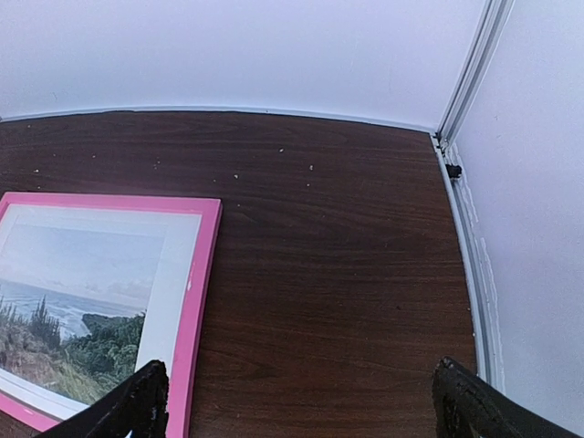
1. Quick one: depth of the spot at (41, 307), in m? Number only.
0.297
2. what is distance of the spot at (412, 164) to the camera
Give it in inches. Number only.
19.1
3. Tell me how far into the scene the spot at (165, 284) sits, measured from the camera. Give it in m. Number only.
0.335
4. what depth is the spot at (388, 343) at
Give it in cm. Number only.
31.6
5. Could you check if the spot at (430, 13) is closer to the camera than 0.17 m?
no
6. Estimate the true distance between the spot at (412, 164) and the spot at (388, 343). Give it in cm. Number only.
29.7
